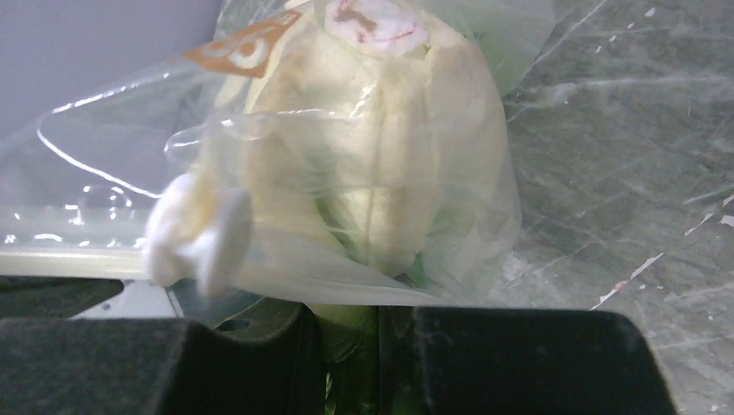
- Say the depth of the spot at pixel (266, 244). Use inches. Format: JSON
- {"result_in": 3.1}
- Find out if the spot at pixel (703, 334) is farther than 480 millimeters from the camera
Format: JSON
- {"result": false}
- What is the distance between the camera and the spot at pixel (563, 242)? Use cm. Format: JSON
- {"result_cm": 26.7}
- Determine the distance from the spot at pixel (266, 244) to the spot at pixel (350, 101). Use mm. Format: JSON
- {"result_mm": 34}
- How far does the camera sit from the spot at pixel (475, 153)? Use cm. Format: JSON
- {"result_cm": 9.0}
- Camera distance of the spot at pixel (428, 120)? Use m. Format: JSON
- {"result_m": 0.076}
